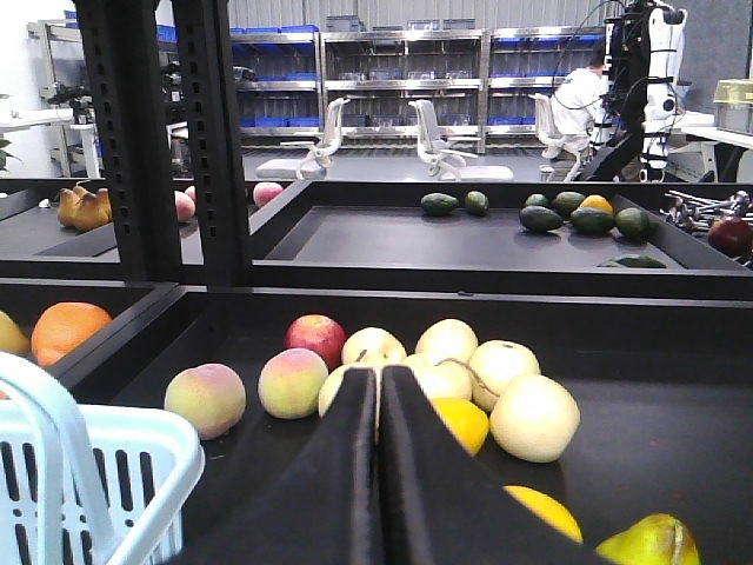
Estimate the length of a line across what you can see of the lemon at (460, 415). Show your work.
Actual size ≈ 5.0 cm
Opposite edges: (446, 398), (483, 441)
Apparent size = √((483 - 446)² + (441 - 398)²) = 57 px
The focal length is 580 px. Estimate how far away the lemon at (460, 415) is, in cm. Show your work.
Distance = focal length · actual size / apparent size = 580 · 5.0 / 57 = 50.9 cm
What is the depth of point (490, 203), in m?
1.528
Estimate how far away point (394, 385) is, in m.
0.107
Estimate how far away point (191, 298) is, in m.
0.818
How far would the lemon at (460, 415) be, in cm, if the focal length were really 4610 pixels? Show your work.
Distance = focal length · actual size / apparent size = 4610 · 5.0 / 57 = 404.4 cm
